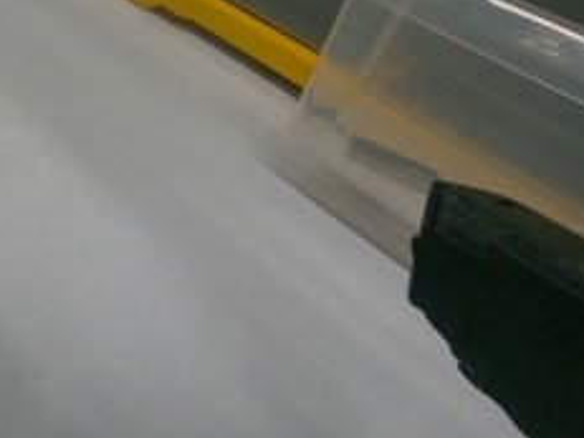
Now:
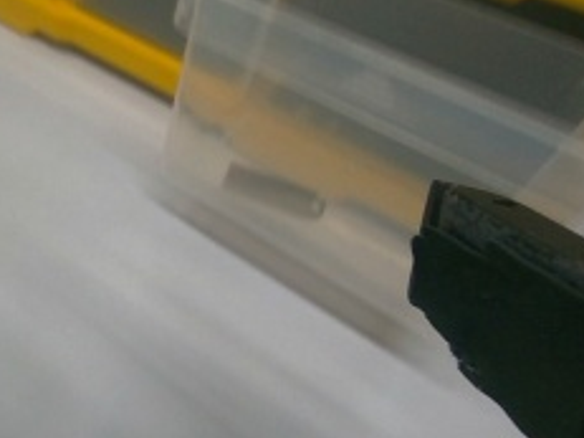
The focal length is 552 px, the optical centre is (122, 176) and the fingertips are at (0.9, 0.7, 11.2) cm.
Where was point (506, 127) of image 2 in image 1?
out of view
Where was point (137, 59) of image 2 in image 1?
[254, 39]
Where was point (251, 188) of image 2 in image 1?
[373, 160]
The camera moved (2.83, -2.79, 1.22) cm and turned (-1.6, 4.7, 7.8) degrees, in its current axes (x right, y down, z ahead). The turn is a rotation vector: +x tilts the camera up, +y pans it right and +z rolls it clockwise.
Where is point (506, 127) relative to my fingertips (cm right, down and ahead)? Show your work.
Match in image 1: out of view, so can't triangulate
Depth: about 12.1 cm
Right of the camera = (x - centre x) * depth / focal length = (506 - 122) * 12.1 / 552 = 8.4 cm
Down from the camera = (y - centre y) * depth / focal length = (127 - 176) * 12.1 / 552 = -1.1 cm
From the fingertips = (right, down, depth) - fingertips = (8.4, -1.1, 12.1) - (0.9, 0.7, 11.2) = (7.5, -1.8, 0.9) cm
Between the fingers? no
